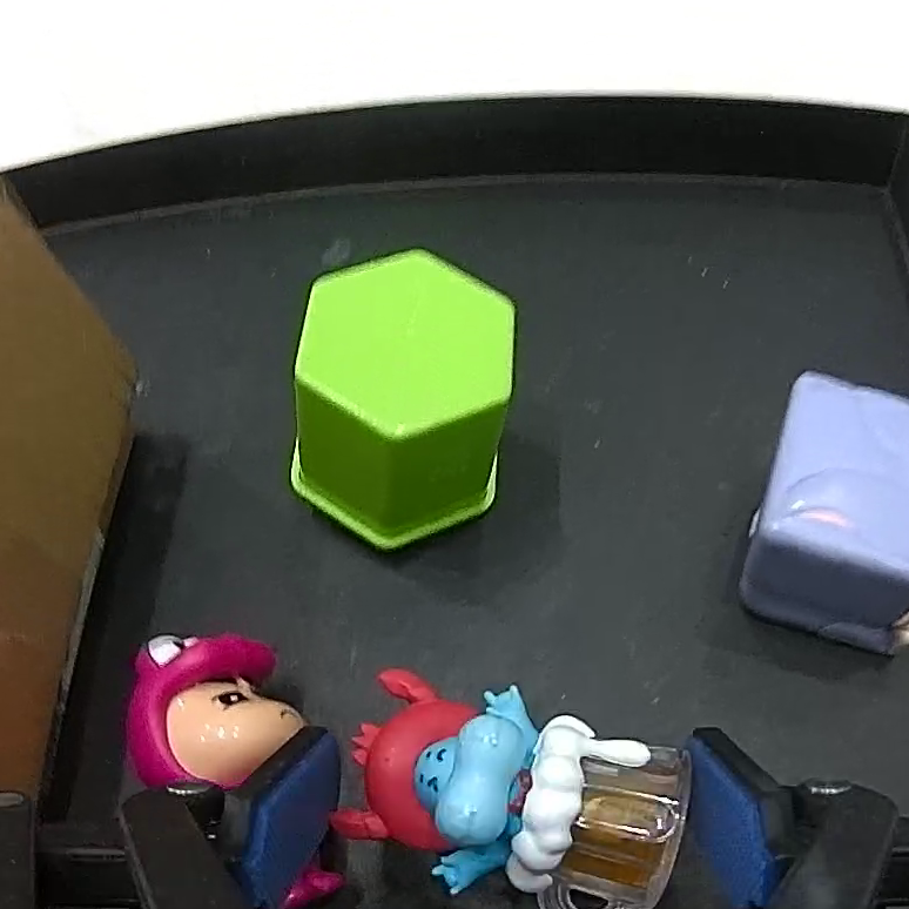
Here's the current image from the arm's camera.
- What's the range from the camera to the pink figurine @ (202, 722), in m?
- 0.169 meters
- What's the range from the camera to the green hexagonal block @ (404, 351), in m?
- 0.185 meters
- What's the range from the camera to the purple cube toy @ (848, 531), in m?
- 0.167 meters
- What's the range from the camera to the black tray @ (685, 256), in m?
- 0.258 meters
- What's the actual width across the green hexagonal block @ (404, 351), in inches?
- 1.8 inches
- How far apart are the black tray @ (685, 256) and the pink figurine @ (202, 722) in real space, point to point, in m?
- 0.194 meters
